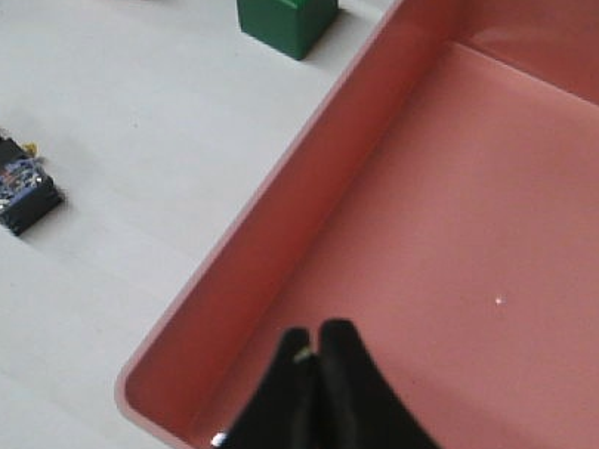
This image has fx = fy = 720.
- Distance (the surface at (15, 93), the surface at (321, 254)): 21.4 cm
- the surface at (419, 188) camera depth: 41.2 cm
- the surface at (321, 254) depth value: 39.5 cm
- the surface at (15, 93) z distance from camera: 44.5 cm
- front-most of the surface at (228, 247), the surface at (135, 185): the surface at (228, 247)
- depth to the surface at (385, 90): 38.8 cm
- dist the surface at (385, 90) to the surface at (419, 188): 6.1 cm
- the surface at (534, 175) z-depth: 41.6 cm
